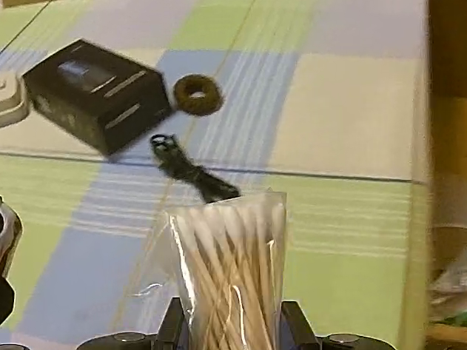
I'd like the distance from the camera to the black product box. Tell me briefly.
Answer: 45.7 centimeters, roughly.
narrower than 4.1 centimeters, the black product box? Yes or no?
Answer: No.
